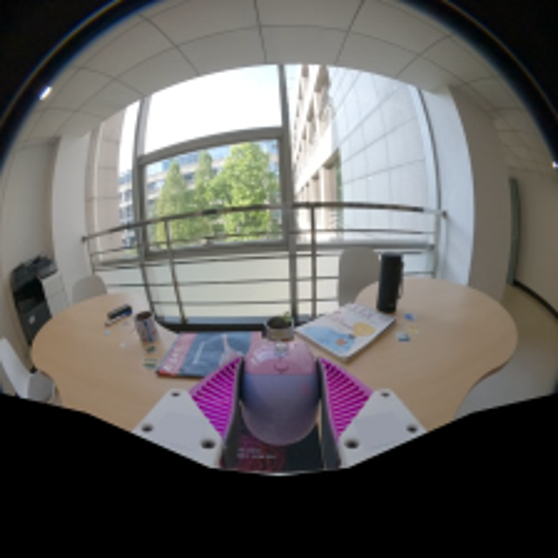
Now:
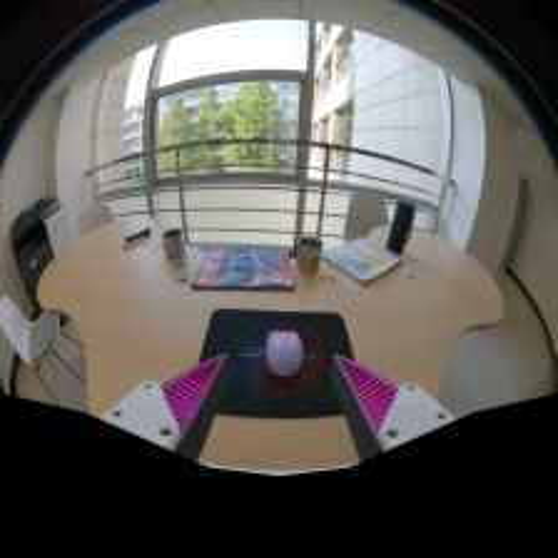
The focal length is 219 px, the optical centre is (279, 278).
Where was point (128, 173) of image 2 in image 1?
[125, 242]
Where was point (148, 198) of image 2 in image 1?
[142, 270]
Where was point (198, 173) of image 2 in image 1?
[188, 245]
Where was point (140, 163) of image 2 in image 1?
[133, 234]
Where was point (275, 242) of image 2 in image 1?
[271, 312]
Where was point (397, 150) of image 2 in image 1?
[386, 195]
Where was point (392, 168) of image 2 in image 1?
[384, 215]
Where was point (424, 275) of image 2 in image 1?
[422, 332]
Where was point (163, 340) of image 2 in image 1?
[125, 422]
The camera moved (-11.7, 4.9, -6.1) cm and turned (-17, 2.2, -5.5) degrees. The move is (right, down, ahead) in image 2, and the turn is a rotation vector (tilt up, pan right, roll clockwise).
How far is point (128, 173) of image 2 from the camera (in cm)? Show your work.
Same point in image 1: (125, 242)
Lens distortion: too large to triangulate
Depth ≈ 171.0 cm
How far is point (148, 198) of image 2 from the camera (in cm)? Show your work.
Same point in image 1: (142, 270)
Lens distortion: too large to triangulate
Depth ≈ 185.3 cm
